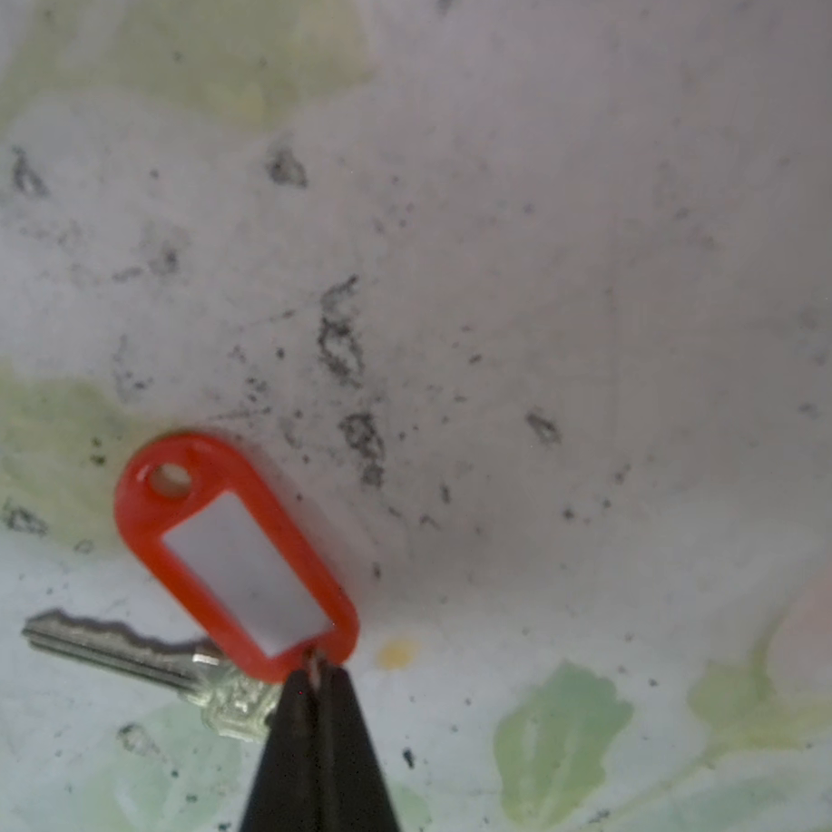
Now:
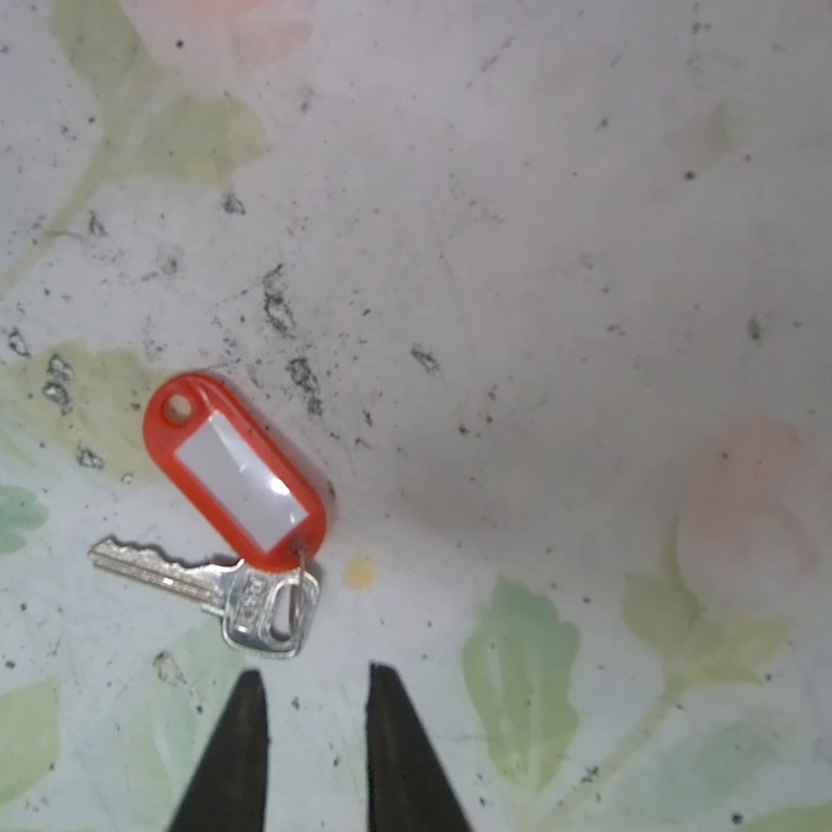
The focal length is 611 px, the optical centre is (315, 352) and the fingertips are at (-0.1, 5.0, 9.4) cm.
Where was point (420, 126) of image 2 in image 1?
[638, 71]
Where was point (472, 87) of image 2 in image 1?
[746, 12]
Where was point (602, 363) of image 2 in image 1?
[775, 448]
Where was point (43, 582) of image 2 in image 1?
out of view
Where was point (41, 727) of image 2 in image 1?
out of view
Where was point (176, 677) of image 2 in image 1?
[146, 747]
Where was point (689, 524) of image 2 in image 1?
[795, 619]
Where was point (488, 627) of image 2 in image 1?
[534, 705]
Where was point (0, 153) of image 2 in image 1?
out of view
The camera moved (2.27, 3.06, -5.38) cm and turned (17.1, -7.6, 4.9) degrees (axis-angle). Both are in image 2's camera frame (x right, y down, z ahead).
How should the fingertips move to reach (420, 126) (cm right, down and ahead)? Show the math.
In image 1: (638, 71)
Lens distortion: small
With the camera's turn undone = (638, 71) rotated by (-17.1, 7.6, -4.9) degrees = (695, 229)
Parallax in x = 695 - 420 = 275 px
Pixels from centre = 695 - 315 = 380 px
Depth = (focal length * move right - pixels from centre * move ahead) / parallax = (611 * 2.27 - 380 * (-5.38)) / 275 = (1386.97 - (-2044.4)) / 275 = 3431.37 / 275 = 12.5 cm
Right of the camera: about 2.2 cm
Down from the camera: about -4.3 cm
From the fingertips = (right, down, depth) - fingertips = (2.2, -4.3, 12.5) - (-0.1, 5.0, 9.4) = (2.3, -9.3, 3.1) cm
Between the fingers? no
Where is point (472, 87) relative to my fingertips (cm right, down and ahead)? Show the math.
In image 1: (746, 12)
Lens distortion: small
With the camera's turn undone = (746, 12) rotated by (-17.1, 7.6, -4.9) degrees = (792, 165)
Parallax in x = 792 - 472 = 320 px
Pixels from centre = 792 - 315 = 477 px
Depth = (focal length * move right - pixels from centre * move ahead) / parallax = (611 * 2.27 - 477 * (-5.38)) / 320 = (1386.97 - (-2566.26)) / 320 = 3953.23 / 320 = 12.4 cm
Right of the camera: about 3.2 cm
Down from the camera: about -5.1 cm
From the fingertips = (right, down, depth) - fingertips = (3.2, -5.1, 12.4) - (-0.1, 5.0, 9.4) = (3.3, -10.1, 3.0) cm
Between the fingers? no
